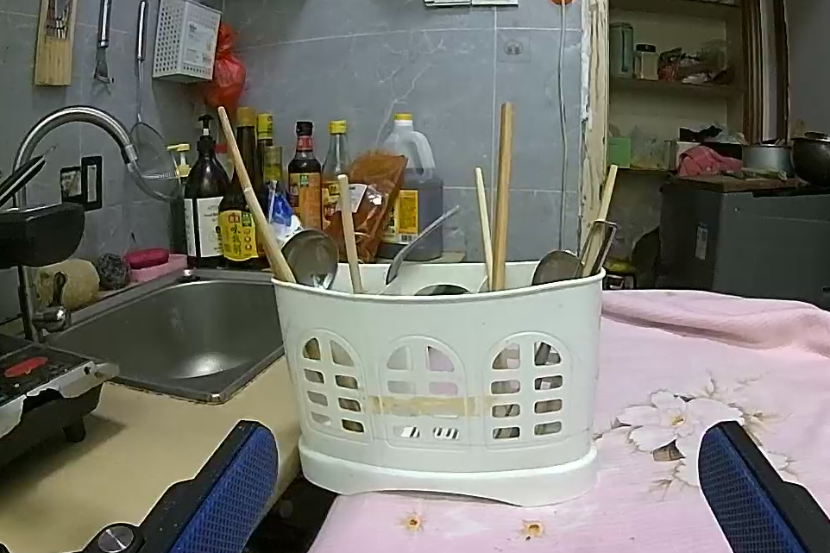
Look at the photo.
- If the arm reached for the image centre instead of the doorway, which way would it be off from the doorway, right or left?
- Left
- Which way should the doorway slide to reach the farther side edge of the photo, right or left?
- Left
